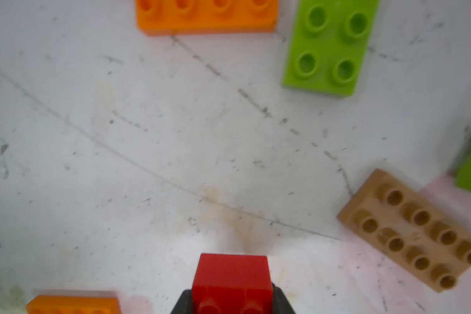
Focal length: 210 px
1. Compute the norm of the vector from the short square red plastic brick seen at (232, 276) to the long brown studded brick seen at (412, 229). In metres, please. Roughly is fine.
0.09 m or so.
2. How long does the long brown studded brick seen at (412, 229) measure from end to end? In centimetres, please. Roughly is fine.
7 cm end to end.
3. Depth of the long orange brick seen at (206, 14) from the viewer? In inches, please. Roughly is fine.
It's about 4 in away.
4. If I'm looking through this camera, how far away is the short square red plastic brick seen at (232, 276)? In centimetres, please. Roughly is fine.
Looks like 9 cm.
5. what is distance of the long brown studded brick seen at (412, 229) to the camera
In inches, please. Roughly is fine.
Roughly 4 in from the viewpoint.
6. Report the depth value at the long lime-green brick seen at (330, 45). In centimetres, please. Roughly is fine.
Roughly 9 cm.
